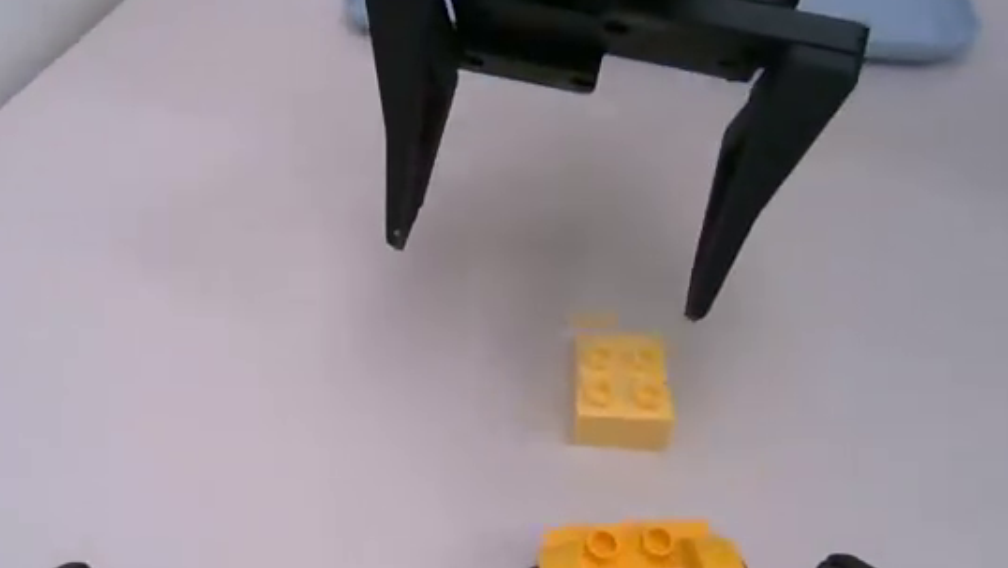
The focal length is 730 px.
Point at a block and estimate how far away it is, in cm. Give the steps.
Location: (622, 394)
Edge pixels: (623, 446), (626, 333)
Span in pixels = sqrt((626 - 623)^2 + (446 - 333)^2) = 113 px
Physical span ≈ 4.1 cm
Depth = focal length * physical span / span in pixels = 730 * 4.1 / 113 = 26.5 cm
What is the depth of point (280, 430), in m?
0.27
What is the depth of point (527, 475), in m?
0.25
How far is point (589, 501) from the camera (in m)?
0.25
